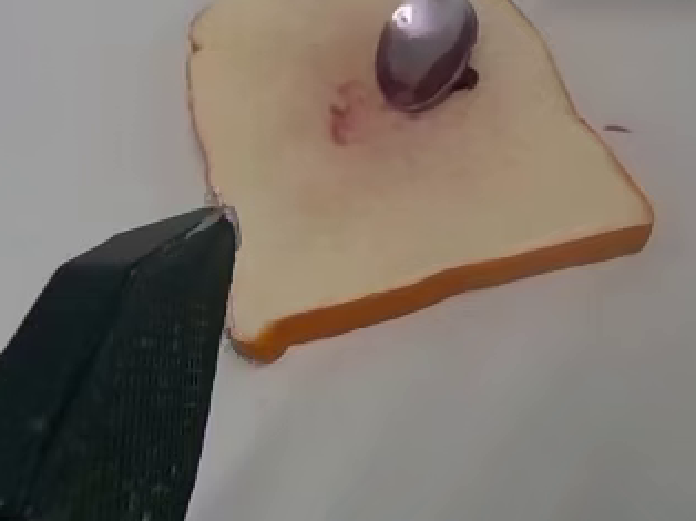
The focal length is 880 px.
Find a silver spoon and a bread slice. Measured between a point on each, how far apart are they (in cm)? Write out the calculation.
Silver spoon: pixel (431, 29), depth ≈ 26.1 cm
Bread slice: pixel (375, 211), depth ≈ 24.1 cm
Gap across the image ≈ 5.5 cm
Depth gap = 26.1 - 24.1 = 2.0 cm
Total distance = sqrt(gap across the image^2 + depth gap^2) = sqrt(5.5^2 + 2.0^2) = 5.9 cm
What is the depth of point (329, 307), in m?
0.22
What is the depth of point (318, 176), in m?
0.25
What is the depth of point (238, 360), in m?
0.22
